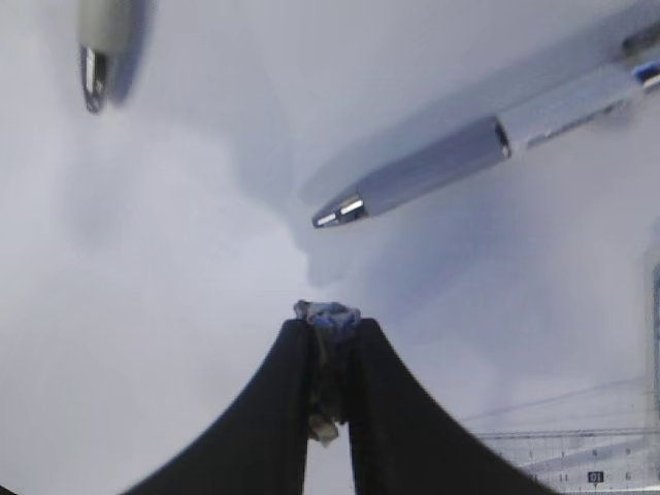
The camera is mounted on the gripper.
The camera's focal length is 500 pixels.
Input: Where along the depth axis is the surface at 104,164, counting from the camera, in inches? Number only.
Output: 5.8
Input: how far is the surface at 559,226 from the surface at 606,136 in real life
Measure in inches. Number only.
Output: 1.1
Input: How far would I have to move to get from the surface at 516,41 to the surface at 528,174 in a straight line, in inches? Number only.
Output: 1.4
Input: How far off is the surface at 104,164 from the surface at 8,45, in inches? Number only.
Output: 1.5
